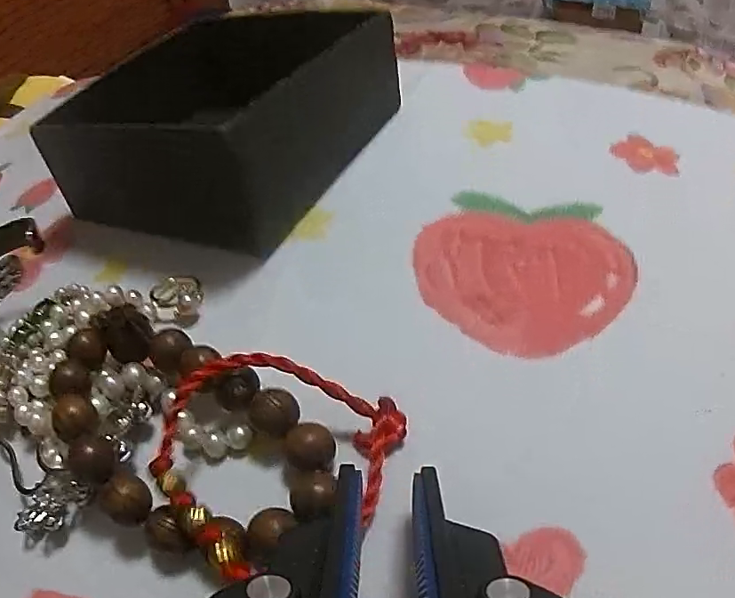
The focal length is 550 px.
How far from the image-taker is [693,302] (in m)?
0.16

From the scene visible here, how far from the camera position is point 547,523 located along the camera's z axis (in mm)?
122

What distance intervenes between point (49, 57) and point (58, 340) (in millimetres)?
1036

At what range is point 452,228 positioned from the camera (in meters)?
0.20

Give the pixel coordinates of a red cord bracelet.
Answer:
[387,426]

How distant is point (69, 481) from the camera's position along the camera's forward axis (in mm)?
133

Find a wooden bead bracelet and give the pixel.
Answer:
[124,391]

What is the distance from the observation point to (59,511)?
0.429 ft

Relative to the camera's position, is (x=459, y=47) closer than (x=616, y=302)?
No

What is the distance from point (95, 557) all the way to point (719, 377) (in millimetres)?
193

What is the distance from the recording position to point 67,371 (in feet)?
0.46

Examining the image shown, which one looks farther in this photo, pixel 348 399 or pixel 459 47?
pixel 459 47

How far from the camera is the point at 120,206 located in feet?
0.73

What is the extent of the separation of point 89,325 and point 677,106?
0.31m

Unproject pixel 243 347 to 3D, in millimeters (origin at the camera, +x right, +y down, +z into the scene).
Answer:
(-41, 15, 176)

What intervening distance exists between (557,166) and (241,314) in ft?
0.48

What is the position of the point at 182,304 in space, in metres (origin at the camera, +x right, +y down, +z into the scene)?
(-0.065, 0.001, 0.185)

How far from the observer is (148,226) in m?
0.22
